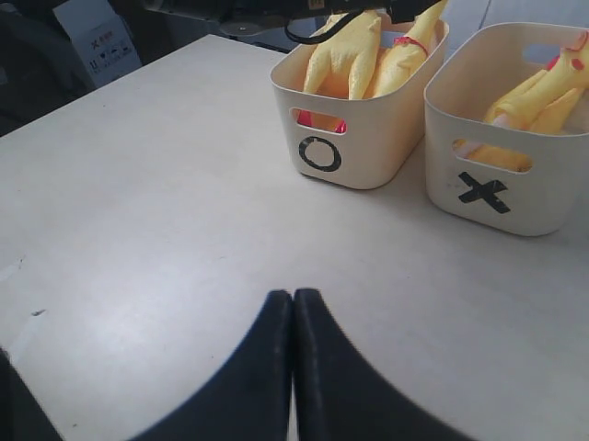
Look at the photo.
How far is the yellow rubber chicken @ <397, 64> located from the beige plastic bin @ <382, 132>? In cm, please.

11.7 cm

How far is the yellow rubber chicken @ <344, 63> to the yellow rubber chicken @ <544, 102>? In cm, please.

roughly 24.7 cm

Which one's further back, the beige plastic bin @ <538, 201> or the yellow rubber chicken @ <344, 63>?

My answer is the yellow rubber chicken.

